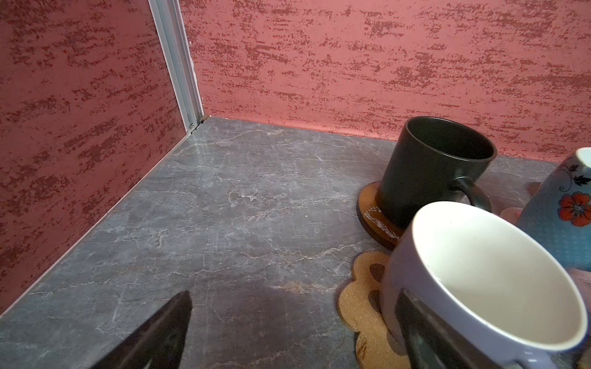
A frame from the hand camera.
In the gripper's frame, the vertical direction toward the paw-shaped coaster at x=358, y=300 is down.
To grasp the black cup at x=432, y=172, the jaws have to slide right.
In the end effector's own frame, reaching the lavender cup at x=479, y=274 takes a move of 14.1 cm to the right, 4.0 cm down and 4.8 cm forward.
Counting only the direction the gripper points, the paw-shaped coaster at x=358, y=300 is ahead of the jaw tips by 6.3 cm.
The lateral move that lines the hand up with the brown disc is 10.3 cm to the right.
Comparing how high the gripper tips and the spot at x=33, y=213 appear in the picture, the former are lower.
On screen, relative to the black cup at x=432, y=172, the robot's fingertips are lower.
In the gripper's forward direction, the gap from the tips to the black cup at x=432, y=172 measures 11.2 cm.
